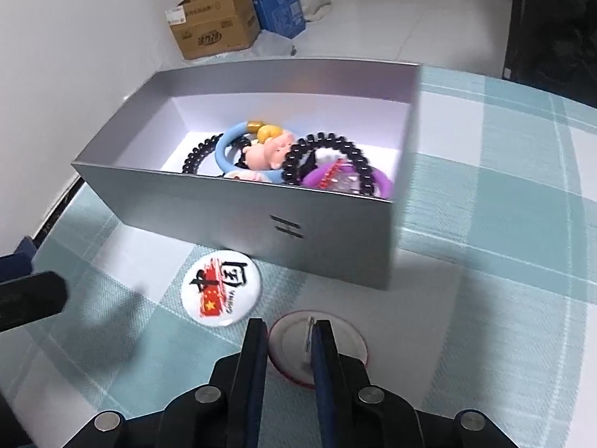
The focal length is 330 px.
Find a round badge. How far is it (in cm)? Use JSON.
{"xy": [220, 292], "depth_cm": 16.0}
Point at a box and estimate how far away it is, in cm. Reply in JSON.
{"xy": [214, 21], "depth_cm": 88.8}
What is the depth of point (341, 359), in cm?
9.7
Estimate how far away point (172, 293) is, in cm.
17.4
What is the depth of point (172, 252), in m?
0.190
